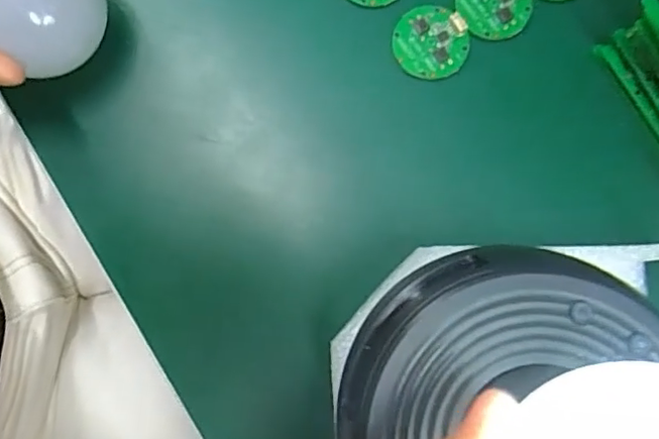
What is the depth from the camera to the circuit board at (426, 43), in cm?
26.9
